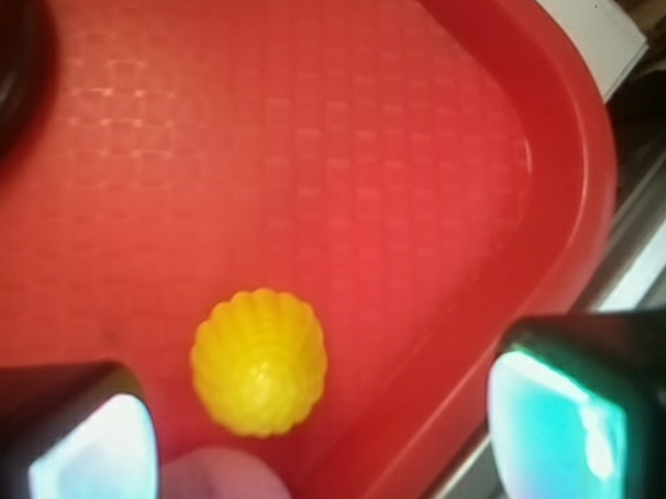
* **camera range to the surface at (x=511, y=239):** 132 mm
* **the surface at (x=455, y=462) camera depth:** 111 mm
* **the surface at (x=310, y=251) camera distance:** 122 mm
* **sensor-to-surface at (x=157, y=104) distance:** 117 mm
